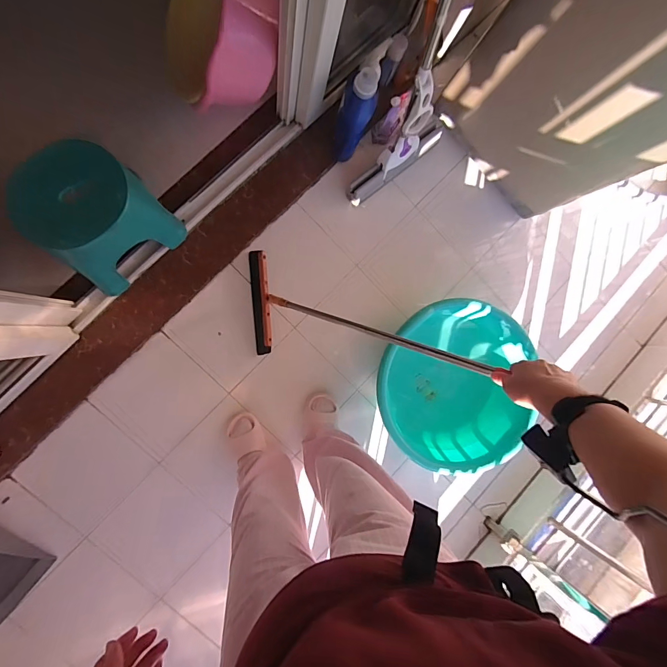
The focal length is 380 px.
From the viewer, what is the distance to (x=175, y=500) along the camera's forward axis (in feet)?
4.07

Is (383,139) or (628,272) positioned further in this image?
(628,272)

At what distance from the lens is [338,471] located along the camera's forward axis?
2.886 ft

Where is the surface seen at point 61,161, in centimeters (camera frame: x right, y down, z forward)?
(-61.4, -38.7, 86.4)

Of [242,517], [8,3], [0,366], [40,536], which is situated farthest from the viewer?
[8,3]

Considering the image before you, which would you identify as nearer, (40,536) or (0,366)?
(0,366)

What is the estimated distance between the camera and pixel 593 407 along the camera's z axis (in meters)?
0.42

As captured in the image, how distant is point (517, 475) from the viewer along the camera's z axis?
139.0 centimetres

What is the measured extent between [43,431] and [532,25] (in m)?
1.67

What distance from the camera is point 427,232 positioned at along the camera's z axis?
1362mm

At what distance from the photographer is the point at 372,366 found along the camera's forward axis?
1285mm

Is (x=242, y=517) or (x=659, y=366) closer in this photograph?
(x=242, y=517)

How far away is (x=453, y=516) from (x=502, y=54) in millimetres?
1423

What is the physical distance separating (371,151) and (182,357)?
920 millimetres

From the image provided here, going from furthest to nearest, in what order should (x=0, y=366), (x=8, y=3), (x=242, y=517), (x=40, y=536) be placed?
(x=8, y=3) → (x=40, y=536) → (x=0, y=366) → (x=242, y=517)

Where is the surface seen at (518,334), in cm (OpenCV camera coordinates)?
(58.8, 0.2, 121.8)

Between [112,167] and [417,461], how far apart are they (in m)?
1.13

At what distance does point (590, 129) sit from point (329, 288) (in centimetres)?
81.1

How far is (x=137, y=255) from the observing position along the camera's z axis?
112.5 centimetres

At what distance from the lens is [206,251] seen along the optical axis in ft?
3.94

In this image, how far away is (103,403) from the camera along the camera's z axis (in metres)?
1.18

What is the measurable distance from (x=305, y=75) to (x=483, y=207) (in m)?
0.77

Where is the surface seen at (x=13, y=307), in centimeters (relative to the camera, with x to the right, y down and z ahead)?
(-70.9, -5.7, 84.9)
